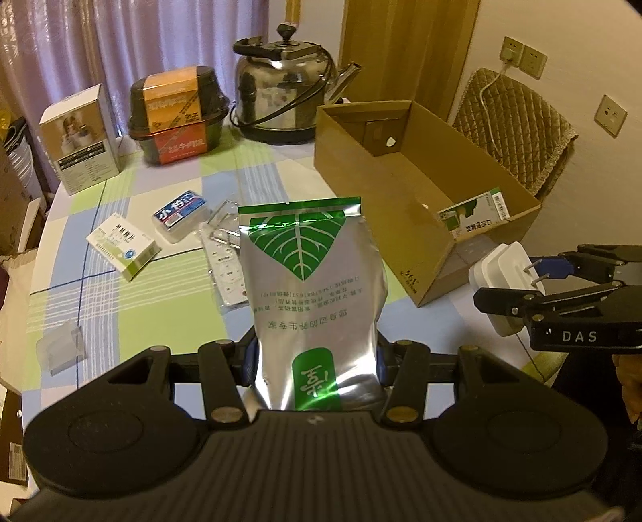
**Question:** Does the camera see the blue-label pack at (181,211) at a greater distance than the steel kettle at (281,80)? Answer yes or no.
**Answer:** No.

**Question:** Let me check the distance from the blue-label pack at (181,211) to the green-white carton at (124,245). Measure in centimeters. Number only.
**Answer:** 10.2

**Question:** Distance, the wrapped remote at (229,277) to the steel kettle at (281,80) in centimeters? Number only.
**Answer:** 39.1

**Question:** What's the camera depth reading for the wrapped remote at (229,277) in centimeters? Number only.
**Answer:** 37.6

